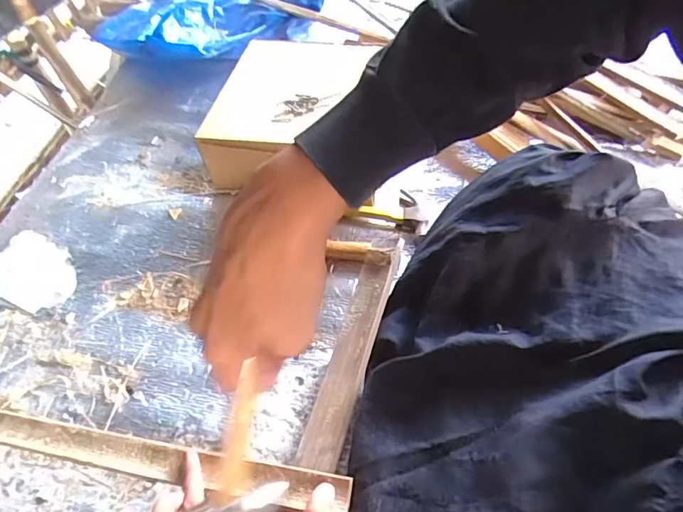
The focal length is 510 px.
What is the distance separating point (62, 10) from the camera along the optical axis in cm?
157.5

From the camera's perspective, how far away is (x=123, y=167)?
84.2cm

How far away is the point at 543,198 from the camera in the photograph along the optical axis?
1.566ft

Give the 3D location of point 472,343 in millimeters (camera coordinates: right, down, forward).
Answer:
(111, 74, 434)

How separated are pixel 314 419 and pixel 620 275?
11.55 inches

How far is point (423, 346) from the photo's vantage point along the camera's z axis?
1.534ft

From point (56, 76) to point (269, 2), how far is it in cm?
92.5

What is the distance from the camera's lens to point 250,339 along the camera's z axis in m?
0.304

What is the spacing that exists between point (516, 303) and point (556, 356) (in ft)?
0.192

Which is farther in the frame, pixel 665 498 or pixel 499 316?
pixel 499 316

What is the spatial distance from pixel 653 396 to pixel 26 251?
78.1 cm

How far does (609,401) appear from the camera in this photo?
361 mm

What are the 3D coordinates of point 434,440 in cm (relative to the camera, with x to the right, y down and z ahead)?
(7.4, 14.7, 41.0)

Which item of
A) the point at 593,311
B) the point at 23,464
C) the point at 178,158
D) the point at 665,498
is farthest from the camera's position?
the point at 178,158

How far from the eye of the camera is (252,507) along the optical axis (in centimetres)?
37.5

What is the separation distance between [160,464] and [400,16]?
0.901m

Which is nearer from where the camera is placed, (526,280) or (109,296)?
(526,280)

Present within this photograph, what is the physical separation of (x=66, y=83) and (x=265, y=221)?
1621 mm

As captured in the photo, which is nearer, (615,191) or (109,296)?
(615,191)

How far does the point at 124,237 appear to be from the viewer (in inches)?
29.31

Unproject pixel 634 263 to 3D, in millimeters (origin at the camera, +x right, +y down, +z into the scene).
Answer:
(252, 6, 442)

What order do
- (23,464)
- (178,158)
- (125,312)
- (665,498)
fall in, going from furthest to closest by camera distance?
(178,158) > (125,312) > (23,464) > (665,498)

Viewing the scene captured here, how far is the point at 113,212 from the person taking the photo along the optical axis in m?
0.771
